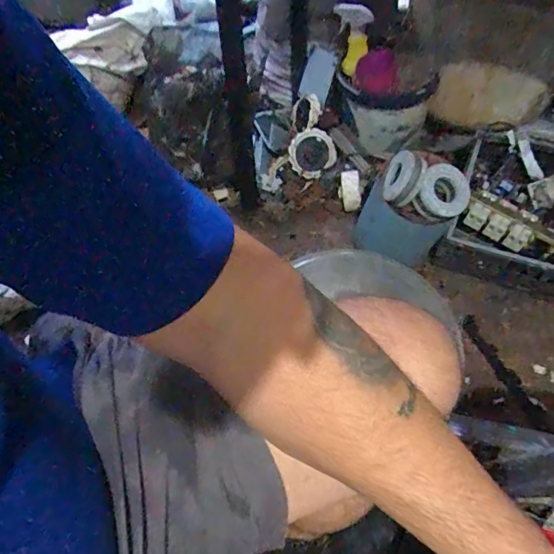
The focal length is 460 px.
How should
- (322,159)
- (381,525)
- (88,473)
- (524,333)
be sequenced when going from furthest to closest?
(322,159) → (524,333) → (381,525) → (88,473)

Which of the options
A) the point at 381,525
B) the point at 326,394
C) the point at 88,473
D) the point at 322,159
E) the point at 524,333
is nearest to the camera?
the point at 326,394

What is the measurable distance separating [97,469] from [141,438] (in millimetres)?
36

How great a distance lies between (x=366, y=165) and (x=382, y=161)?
1.45 inches

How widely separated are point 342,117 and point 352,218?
0.763ft

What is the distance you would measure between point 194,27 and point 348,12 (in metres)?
0.939

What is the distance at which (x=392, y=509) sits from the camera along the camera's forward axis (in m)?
0.271

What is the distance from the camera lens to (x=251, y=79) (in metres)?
0.903

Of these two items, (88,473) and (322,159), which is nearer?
(88,473)

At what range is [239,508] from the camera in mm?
333

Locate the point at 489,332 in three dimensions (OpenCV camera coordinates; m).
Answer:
(0.406, 0.106, 0.881)

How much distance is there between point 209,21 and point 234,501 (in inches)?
66.98

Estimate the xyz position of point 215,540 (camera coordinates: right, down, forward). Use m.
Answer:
(-0.044, 0.191, 0.334)

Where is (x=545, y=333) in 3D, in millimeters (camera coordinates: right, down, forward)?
(518, 109, 889)

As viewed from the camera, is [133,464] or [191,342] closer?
[191,342]

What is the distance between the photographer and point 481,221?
935mm

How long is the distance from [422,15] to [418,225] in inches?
18.15

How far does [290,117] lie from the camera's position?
1.121 meters

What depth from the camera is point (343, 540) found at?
66.3cm

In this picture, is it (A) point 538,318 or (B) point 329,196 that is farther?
(B) point 329,196

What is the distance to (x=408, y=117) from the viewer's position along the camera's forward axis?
39.14 inches

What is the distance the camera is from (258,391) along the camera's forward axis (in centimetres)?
25.7

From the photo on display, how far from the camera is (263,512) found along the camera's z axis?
1.117ft
